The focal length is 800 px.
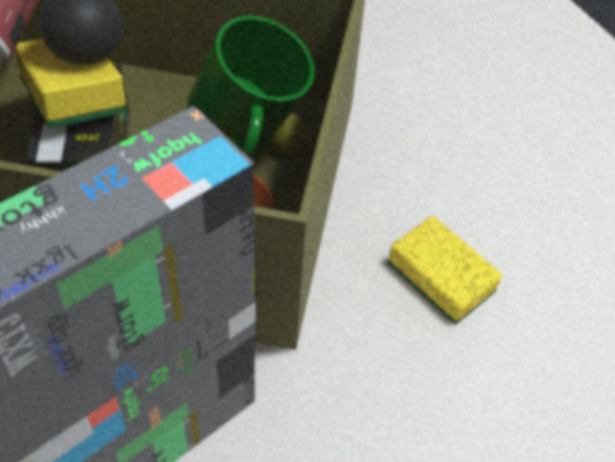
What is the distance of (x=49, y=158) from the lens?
0.68 m

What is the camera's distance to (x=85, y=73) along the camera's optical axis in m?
0.68

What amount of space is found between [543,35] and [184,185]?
662 mm

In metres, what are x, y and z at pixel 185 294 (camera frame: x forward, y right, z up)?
(0.451, -0.068, -0.035)

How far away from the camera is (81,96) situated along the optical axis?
672 millimetres

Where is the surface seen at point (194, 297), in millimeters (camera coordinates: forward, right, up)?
(460, -64, -38)

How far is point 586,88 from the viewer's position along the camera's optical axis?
0.87 metres

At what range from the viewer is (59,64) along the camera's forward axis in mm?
694

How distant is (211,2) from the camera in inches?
30.17

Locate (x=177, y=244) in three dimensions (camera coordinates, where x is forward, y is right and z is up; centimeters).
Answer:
(41.3, -6.6, -0.7)

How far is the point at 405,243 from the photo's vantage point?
696mm

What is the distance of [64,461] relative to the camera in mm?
483

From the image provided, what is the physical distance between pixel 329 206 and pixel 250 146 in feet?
0.41

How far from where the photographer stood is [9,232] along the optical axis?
0.38 m
